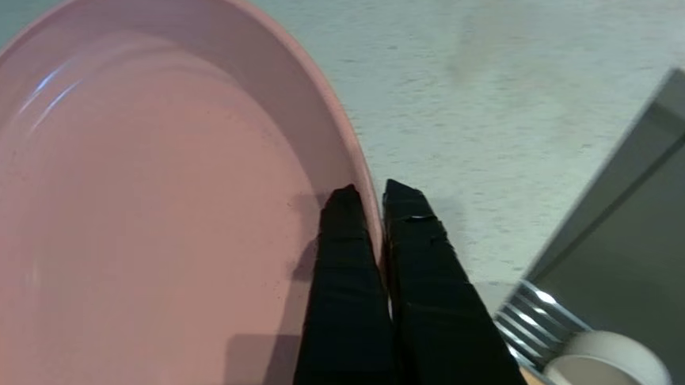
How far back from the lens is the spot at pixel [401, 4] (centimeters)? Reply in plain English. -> The spot at pixel [401, 4] lies at roughly 40.2 centimeters from the camera.
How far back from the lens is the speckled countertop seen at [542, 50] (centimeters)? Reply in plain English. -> The speckled countertop seen at [542, 50] lies at roughly 37.8 centimeters from the camera.
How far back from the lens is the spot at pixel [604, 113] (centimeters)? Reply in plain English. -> The spot at pixel [604, 113] lies at roughly 35.0 centimeters from the camera.
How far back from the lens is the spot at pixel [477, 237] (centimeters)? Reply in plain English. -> The spot at pixel [477, 237] lies at roughly 30.8 centimeters from the camera.
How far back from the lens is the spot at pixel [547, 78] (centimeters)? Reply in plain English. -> The spot at pixel [547, 78] lies at roughly 36.5 centimeters from the camera.
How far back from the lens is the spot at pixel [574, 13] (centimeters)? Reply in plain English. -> The spot at pixel [574, 13] lies at roughly 39.5 centimeters from the camera.
